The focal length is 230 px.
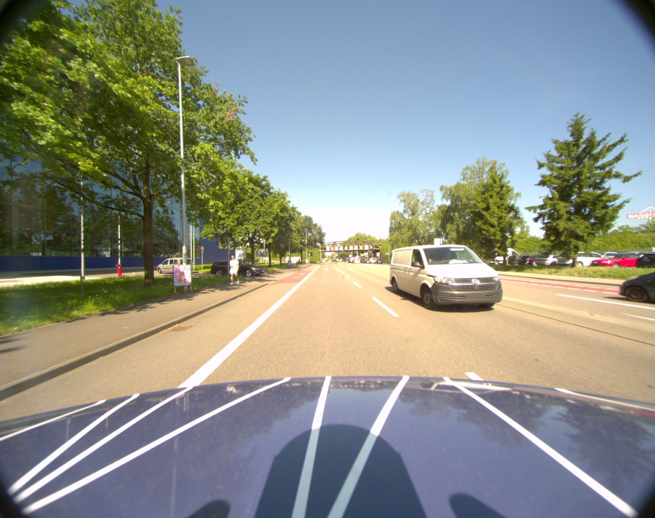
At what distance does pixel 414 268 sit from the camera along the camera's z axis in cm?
781

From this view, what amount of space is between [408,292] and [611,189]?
832 inches

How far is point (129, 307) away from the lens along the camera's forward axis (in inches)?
300

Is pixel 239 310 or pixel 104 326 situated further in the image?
pixel 239 310

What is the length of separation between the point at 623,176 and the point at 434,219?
34.7 meters

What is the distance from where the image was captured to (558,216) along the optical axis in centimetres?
1978

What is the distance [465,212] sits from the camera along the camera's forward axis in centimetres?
3228

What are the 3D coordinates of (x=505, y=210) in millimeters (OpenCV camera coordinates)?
(20465, -5871, 26729)

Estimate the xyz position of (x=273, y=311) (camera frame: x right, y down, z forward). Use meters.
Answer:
(-1.82, 1.66, 7.62)

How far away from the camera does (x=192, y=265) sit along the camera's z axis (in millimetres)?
25856

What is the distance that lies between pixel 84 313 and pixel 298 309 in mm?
5999

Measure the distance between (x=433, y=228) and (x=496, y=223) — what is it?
23.6m

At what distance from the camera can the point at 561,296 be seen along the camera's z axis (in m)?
9.62

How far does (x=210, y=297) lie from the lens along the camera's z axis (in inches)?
394

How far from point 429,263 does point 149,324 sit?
30.5 ft

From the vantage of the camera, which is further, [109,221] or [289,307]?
[109,221]

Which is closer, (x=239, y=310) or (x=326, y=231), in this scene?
(x=239, y=310)

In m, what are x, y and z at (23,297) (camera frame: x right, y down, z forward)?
(-13.72, 1.59, 10.33)

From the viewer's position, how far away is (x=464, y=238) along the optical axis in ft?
110

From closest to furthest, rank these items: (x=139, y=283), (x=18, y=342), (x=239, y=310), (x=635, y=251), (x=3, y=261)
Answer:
(x=18, y=342)
(x=239, y=310)
(x=139, y=283)
(x=3, y=261)
(x=635, y=251)

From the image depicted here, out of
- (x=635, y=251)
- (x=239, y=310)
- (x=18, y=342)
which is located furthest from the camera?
(x=635, y=251)

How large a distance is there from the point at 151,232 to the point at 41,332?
28.3ft

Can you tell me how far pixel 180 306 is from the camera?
8180 millimetres
